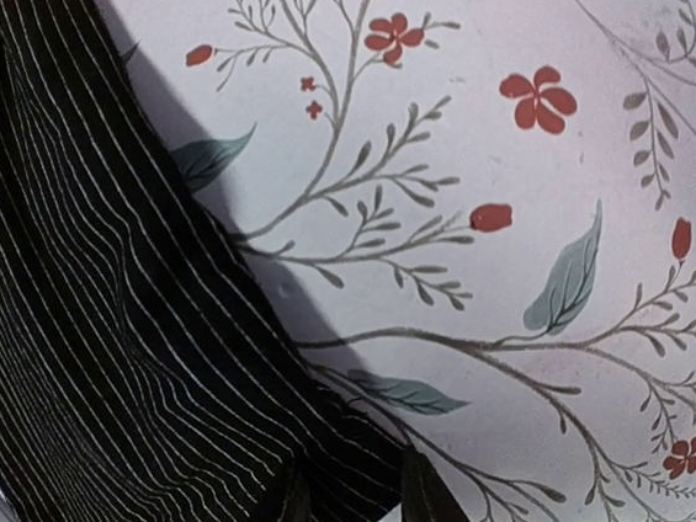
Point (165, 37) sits 0.10 m from the camera.
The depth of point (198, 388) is 0.10 m.
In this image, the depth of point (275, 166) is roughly 0.10 m.
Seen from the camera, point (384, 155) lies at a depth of 0.09 m.
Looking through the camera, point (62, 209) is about 0.10 m away.
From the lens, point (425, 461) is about 0.08 m away.
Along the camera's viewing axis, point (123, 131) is 0.10 m out.
